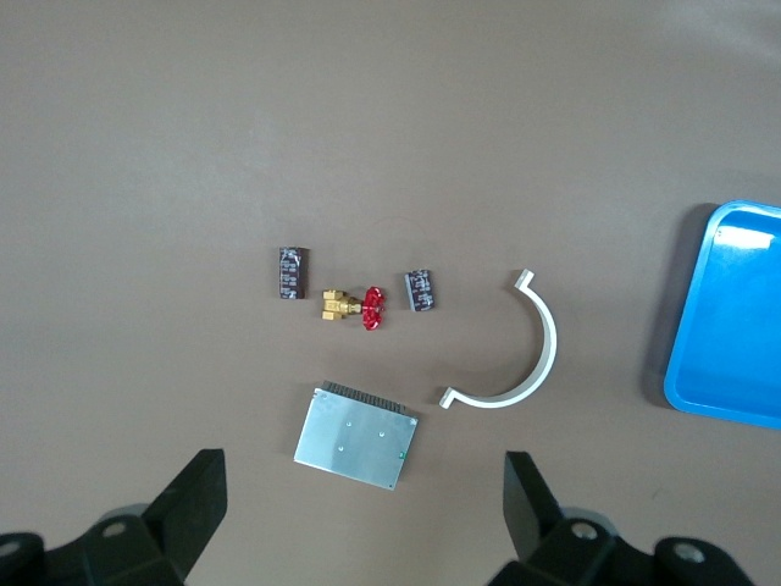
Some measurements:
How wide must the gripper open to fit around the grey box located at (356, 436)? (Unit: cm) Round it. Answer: 13 cm
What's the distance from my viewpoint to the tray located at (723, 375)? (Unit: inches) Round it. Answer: 24 in
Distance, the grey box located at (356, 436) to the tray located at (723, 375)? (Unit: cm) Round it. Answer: 48 cm
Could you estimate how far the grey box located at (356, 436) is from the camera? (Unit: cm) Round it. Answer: 57 cm
